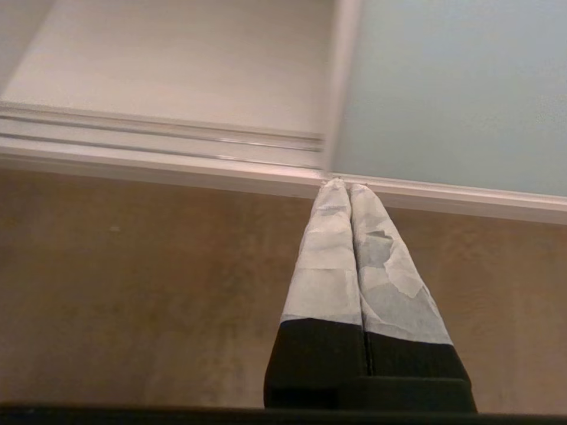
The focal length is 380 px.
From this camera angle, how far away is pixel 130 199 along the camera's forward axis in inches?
31.22

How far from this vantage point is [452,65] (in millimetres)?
452

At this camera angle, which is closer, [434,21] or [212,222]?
[434,21]

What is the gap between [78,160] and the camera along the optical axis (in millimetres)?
775

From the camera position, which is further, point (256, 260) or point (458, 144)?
point (256, 260)

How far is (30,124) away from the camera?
0.783 metres

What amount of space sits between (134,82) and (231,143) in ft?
0.838

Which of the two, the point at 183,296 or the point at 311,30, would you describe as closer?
the point at 183,296

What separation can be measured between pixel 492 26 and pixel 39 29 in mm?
932

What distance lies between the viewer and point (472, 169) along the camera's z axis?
64.2 cm

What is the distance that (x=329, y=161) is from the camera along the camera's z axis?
674mm

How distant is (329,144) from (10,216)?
0.639m

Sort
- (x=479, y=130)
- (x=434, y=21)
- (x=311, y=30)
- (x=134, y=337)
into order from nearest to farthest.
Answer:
(x=434, y=21) < (x=479, y=130) < (x=134, y=337) < (x=311, y=30)

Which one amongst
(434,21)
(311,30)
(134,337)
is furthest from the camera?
(311,30)

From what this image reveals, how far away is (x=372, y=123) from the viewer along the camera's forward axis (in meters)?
0.567

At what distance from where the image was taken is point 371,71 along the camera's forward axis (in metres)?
0.478

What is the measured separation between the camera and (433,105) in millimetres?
517

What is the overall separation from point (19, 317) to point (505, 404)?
2.838 feet

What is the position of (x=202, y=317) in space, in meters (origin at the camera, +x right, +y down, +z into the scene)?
(-0.144, 0.189, 0.693)

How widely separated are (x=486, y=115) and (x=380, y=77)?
17.1cm

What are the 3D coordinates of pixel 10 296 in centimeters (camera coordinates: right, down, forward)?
(-48.9, 15.0, 71.4)

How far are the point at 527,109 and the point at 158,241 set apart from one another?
0.662 metres

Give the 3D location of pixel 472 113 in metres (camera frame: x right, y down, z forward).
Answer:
(0.269, -0.141, 0.522)
